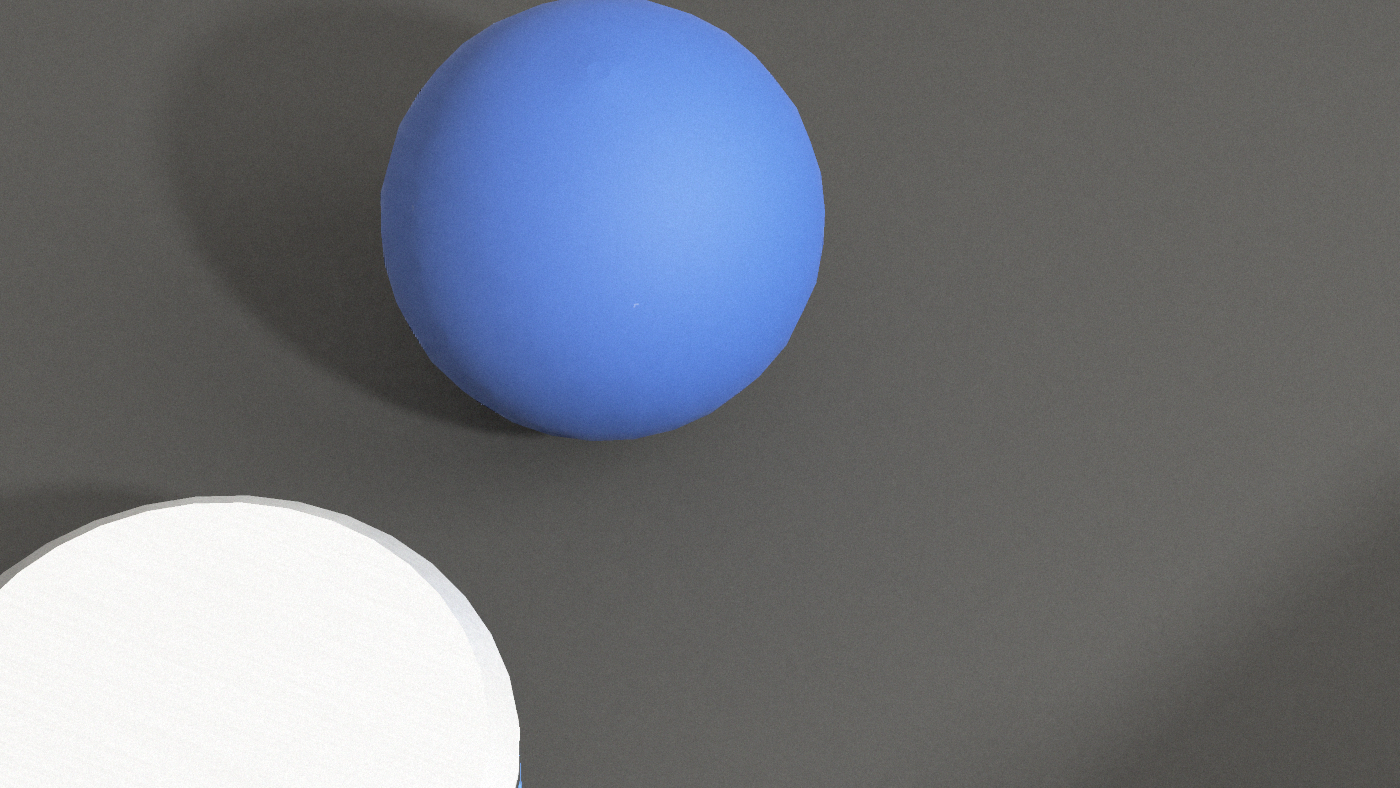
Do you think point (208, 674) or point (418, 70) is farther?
point (418, 70)

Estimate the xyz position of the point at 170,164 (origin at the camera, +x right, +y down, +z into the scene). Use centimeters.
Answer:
(-8.7, -3.8, 59.8)

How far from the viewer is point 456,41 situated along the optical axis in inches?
24.18

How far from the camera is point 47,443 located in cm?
56.4

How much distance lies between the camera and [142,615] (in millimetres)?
504

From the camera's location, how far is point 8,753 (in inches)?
19.32

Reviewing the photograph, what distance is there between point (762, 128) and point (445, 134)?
0.150 ft

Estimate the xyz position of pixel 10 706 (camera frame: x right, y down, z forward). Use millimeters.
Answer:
(-94, 42, 495)

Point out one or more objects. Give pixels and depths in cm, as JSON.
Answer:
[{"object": "ball", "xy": [602, 218], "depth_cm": 51.5}]

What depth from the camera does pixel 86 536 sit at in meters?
0.512

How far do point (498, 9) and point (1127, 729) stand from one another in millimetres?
172

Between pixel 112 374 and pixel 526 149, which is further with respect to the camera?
pixel 112 374

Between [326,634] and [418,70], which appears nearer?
[326,634]

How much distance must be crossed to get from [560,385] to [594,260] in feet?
0.071

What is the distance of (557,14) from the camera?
53.3cm

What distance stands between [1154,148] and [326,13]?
0.141 m

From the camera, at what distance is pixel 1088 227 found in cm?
59.1

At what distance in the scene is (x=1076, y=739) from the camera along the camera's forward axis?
0.534 meters
